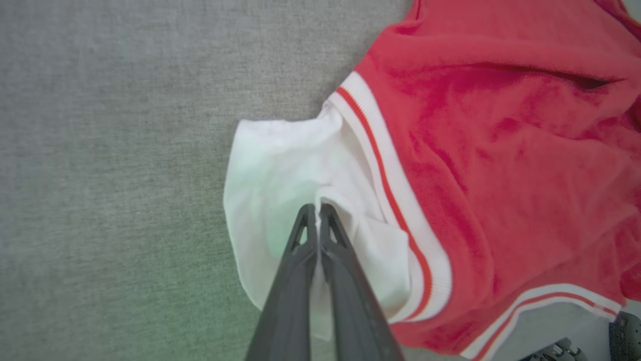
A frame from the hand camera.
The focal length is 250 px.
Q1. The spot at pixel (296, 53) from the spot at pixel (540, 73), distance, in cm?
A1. Around 15.3 cm

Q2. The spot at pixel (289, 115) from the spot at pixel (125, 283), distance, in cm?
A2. Around 9.5 cm

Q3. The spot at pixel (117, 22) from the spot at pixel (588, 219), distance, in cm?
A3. Around 28.3 cm

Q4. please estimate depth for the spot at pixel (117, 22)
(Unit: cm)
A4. Around 10.2 cm

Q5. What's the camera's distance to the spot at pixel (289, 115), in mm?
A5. Around 110 mm

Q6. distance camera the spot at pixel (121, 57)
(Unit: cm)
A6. Around 10.0 cm

